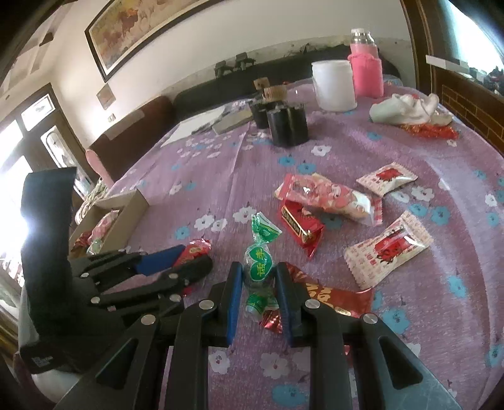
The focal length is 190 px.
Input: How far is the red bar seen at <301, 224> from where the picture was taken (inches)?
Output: 5.8 in
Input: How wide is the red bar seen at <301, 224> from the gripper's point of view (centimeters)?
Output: 2.3 cm
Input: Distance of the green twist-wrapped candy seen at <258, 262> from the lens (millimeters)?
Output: 117 mm
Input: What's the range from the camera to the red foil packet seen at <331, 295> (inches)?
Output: 4.2 in
